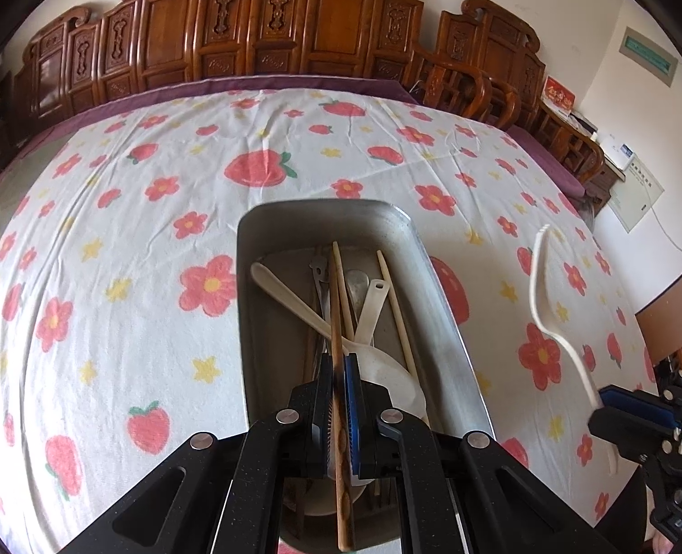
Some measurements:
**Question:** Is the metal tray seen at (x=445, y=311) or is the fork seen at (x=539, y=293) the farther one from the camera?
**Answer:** metal tray

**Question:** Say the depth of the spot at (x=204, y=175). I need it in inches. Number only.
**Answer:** 10.8

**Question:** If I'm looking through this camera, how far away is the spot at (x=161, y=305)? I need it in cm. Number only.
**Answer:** 18.2

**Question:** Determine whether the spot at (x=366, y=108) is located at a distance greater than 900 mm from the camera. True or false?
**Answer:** false

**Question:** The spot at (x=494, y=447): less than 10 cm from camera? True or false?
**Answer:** true

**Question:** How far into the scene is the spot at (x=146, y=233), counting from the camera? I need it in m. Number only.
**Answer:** 0.216

